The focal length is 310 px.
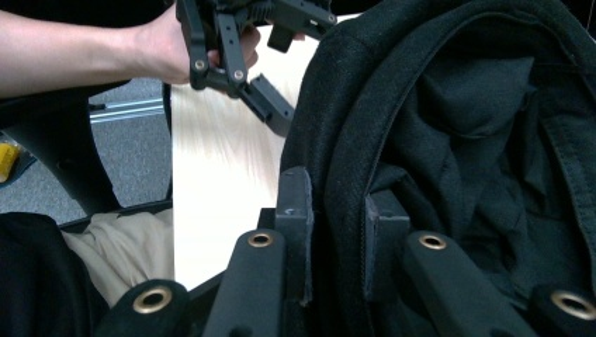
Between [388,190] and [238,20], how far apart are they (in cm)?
17.6

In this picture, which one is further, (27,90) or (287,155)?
(27,90)

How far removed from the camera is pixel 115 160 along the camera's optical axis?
107.5cm

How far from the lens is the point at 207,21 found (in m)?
0.202

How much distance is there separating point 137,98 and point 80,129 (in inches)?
36.08

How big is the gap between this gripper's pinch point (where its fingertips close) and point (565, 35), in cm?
12.6

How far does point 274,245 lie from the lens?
6.9 centimetres

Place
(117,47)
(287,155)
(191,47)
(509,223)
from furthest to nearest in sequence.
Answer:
(117,47) > (191,47) > (509,223) > (287,155)

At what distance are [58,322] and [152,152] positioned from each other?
35.49 inches

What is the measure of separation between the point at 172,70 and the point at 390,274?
0.257 m

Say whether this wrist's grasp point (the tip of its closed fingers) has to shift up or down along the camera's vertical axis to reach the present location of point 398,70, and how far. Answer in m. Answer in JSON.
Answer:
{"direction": "up", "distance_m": 0.034}

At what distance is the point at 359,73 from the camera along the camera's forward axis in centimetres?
9.2

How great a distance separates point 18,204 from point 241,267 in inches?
52.93

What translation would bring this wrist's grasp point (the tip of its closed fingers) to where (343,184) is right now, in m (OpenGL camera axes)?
(0.004, 0.002, 0.029)

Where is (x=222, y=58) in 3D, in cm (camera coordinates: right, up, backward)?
(-4.8, 7.0, -19.4)

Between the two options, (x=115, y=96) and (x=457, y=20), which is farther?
(x=115, y=96)

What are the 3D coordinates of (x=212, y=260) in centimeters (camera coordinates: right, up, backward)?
(-7.6, -8.3, -27.4)

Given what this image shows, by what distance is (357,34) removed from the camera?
93 millimetres

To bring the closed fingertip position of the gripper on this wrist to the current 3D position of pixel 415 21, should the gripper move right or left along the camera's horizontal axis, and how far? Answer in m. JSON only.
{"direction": "right", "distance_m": 0.030}

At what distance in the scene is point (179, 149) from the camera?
0.337 m

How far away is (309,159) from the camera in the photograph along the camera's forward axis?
9.6 cm

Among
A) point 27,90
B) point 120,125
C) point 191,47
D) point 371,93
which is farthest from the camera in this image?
point 120,125

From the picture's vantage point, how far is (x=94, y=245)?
37.9cm

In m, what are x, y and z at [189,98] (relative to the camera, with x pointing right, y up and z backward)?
(-0.134, 0.086, -0.378)

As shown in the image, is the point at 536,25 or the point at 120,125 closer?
the point at 536,25

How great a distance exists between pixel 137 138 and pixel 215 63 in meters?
1.070

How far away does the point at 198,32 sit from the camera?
0.188 meters
